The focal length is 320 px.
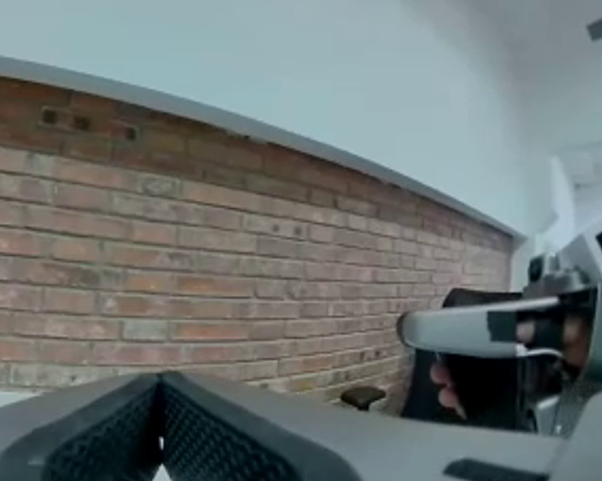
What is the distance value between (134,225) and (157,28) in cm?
44.2

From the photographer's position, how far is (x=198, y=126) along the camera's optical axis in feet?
2.489

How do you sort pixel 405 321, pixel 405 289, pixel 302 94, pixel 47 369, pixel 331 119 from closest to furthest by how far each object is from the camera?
pixel 405 321 < pixel 47 369 < pixel 302 94 < pixel 331 119 < pixel 405 289

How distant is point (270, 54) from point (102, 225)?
1.957 feet

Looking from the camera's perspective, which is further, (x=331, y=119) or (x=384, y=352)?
(x=384, y=352)

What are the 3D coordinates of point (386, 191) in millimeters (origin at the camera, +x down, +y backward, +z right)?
(-188, -1340, 342)

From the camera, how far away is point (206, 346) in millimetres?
779

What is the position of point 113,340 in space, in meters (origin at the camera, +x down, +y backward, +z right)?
(0.233, -0.609, -0.398)

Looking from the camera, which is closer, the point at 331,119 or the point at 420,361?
the point at 331,119

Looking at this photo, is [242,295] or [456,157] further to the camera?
[456,157]

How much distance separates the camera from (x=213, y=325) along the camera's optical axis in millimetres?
791

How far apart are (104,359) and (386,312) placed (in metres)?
1.067

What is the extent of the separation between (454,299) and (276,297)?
0.871 m

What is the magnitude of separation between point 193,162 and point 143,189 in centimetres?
15.4

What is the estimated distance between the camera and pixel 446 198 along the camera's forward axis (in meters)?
1.484

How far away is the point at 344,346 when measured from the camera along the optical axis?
116.3 centimetres

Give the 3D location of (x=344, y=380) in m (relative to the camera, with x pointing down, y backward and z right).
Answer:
(0.498, -1.176, 0.177)

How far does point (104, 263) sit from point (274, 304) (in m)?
0.496

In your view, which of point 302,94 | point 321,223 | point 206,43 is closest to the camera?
point 206,43

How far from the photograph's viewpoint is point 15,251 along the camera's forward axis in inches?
18.10

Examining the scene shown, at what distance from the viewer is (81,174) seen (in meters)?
0.556

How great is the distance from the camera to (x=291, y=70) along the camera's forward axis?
2.646 feet

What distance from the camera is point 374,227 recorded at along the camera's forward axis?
1.271 meters
